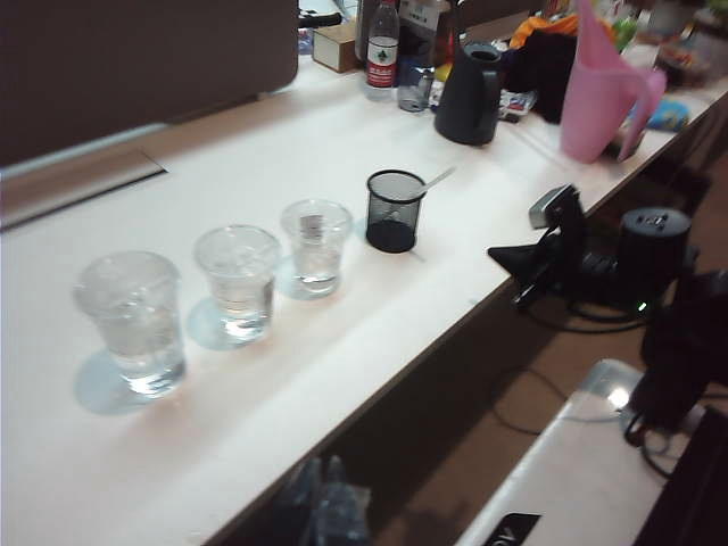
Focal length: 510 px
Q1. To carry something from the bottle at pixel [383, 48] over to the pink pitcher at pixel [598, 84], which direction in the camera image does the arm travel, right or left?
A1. Right.

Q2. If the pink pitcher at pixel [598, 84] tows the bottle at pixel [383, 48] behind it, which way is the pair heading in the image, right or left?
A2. Right.

